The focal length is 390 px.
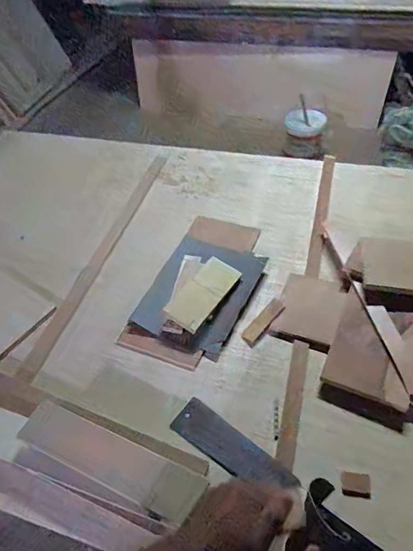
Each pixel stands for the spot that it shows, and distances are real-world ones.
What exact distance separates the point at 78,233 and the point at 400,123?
68.23 inches

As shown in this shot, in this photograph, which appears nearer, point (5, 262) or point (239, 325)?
point (239, 325)

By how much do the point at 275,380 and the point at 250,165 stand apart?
75.9cm

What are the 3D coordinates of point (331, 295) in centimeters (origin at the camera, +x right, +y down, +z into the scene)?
(28.4, 4.7, 88.4)

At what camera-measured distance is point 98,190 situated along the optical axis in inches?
57.59

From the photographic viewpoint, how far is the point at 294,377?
0.779 m

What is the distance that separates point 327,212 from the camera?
1115 mm

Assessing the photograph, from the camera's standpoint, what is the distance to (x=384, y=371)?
750 millimetres

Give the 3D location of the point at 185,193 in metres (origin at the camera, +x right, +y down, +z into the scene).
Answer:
(-0.069, -0.260, 1.247)

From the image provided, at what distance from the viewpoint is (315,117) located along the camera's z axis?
8.032 feet

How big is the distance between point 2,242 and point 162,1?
1.890 m

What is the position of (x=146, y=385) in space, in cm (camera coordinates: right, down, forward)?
(-12.5, 23.1, 79.8)

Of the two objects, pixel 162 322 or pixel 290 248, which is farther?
pixel 290 248

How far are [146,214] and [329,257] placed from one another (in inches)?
21.38

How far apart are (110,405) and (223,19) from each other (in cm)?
257.0

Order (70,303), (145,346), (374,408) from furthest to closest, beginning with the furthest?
(70,303)
(145,346)
(374,408)

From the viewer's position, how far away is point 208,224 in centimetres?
108.8

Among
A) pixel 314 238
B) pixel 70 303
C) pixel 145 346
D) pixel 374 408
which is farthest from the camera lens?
pixel 314 238

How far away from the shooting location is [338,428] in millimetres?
711

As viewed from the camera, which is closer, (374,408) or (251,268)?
(374,408)

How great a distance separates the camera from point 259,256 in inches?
40.02

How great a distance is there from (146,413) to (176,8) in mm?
2386

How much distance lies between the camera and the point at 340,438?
0.699 metres
